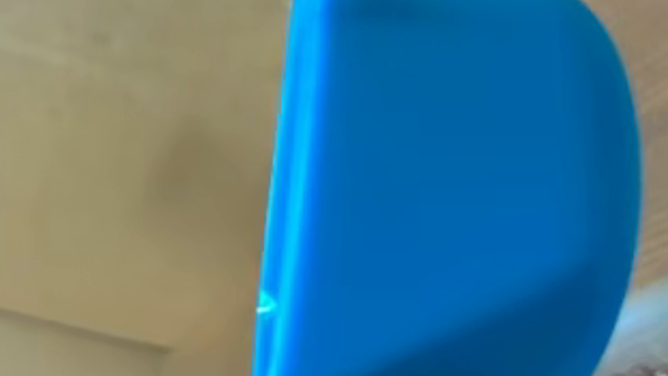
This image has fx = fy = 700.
**Question:** Estimate, in the real 3D scene, the distance from point column 465, row 104 to point column 89, row 74. I need it in cm.
**Answer:** 53.9 cm or so.

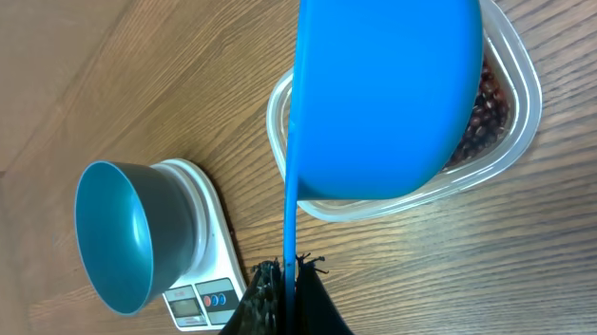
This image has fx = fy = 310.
**Question:** Estimate, in the real 3D scene, the distance from point column 489, row 105 to point column 74, row 39. I need it in cm.
**Answer:** 60.2 cm or so.

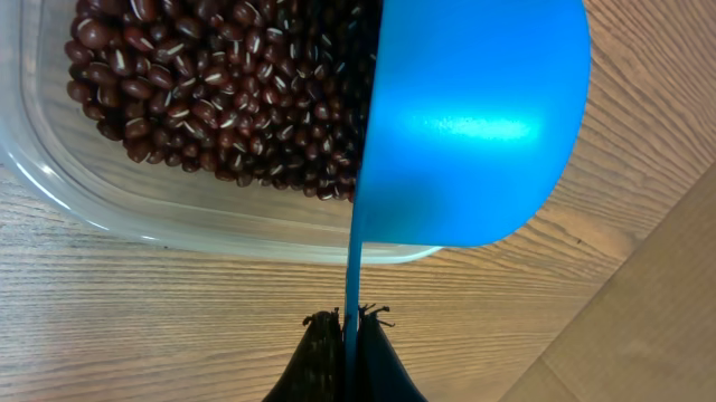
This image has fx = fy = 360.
**Question:** Estimate, in the real 3D scene, the distance from point column 602, row 42 to point column 275, row 319. I need it in cm.
**Answer:** 28.5 cm or so.

